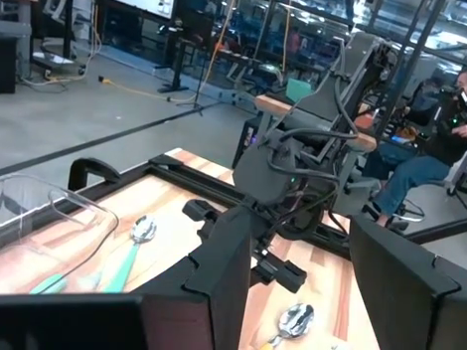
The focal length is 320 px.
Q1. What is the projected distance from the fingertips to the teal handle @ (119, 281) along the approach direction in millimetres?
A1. 261 mm

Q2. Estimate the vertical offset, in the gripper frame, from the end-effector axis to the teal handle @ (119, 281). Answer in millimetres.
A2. 230 mm down

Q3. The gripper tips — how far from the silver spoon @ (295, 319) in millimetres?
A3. 405 mm

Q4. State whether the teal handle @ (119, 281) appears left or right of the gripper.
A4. left

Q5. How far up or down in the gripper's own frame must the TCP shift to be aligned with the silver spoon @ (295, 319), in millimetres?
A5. 301 mm down

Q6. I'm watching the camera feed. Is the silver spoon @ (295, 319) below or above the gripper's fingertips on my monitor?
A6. below

